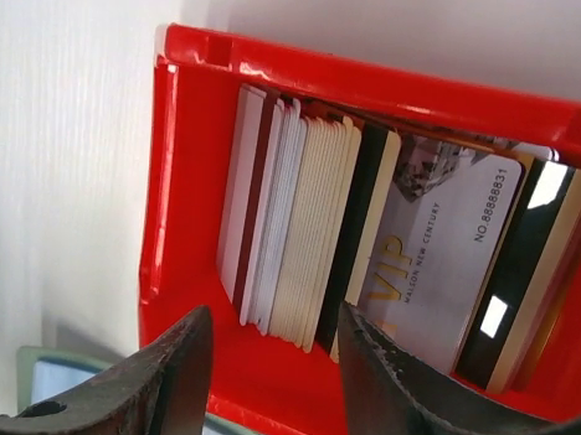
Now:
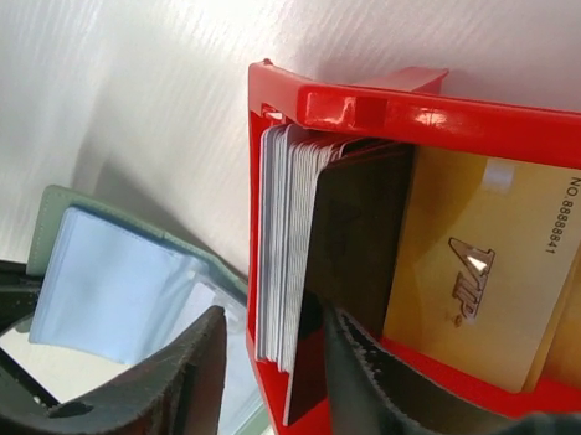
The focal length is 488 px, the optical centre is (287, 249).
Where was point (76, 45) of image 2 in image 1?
[14, 235]
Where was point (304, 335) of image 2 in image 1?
moved
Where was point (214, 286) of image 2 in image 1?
hidden
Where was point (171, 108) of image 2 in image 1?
[90, 259]
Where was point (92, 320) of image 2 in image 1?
out of view
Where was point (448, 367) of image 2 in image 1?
hidden
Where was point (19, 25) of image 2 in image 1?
out of view
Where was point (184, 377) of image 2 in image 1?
on the gripper
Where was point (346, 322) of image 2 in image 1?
on the gripper
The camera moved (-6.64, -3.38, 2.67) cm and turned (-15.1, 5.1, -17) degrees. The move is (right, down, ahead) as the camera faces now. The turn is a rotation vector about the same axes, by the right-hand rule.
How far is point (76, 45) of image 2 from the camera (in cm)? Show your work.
Match in image 1: (14, 235)
Lens distortion: small
Corrected for the turn = (14, 235) rotated by (15.1, -5.1, 17) degrees = (-29, 0)
Disparity in x = -29 - 76 = -105 px
Pixels from centre = -29 - 287 = -316 px
Depth = (focal length * move right - pixels from centre * move ahead) / disparity = (488 * (-6.64) - (-316) * 2.67) / (-105) = (-3240.32 - (-843.72)) / (-105) = -2396.6 / (-105) = 22.8 cm
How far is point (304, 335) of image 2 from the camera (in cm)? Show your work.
Match in image 1: it moved, so can't triangulate
Depth by eye ~ 15.0 cm
